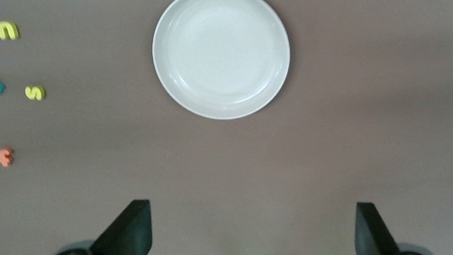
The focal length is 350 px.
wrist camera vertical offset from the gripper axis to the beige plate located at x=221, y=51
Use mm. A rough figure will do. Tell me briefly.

A correction of 65 mm up.

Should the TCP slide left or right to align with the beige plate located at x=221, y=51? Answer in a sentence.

Pretty sure it's left.

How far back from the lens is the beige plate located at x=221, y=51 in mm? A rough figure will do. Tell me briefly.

Looks like 521 mm.

